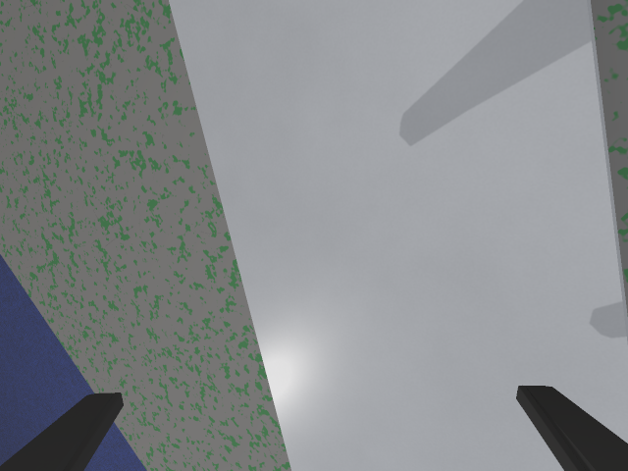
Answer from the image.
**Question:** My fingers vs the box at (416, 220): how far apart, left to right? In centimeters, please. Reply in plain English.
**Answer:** The left/right gap between the gripper fingers and the box at (416, 220) measures 3.2 cm to the right.

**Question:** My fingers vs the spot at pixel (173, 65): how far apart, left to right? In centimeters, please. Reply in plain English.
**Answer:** The left/right gap between the gripper fingers and the spot at pixel (173, 65) measures 9.4 cm to the left.

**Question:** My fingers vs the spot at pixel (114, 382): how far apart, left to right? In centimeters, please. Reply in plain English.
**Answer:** The left/right gap between the gripper fingers and the spot at pixel (114, 382) measures 19.8 cm to the left.

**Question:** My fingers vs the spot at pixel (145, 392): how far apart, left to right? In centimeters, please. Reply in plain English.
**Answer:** The left/right gap between the gripper fingers and the spot at pixel (145, 392) measures 15.8 cm to the left.

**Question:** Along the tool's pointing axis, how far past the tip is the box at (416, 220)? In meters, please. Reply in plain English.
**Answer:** The along-axis distance from the fingertips to the box at (416, 220) works out to 0.037 m.

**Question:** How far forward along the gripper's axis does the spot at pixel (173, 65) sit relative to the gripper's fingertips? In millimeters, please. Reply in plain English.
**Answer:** In the gripper's forward direction, the gap from the tips to the spot at pixel (173, 65) measures 199 mm.

